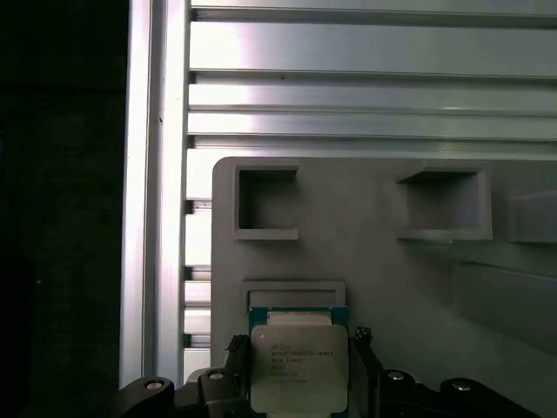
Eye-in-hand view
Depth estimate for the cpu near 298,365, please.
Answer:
Maybe 14.9 cm.
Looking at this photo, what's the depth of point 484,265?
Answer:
The camera is 18.5 cm from point 484,265.
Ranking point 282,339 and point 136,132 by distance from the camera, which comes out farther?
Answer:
Looks like point 136,132.
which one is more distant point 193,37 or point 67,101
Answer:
Point 67,101 sits farther back.
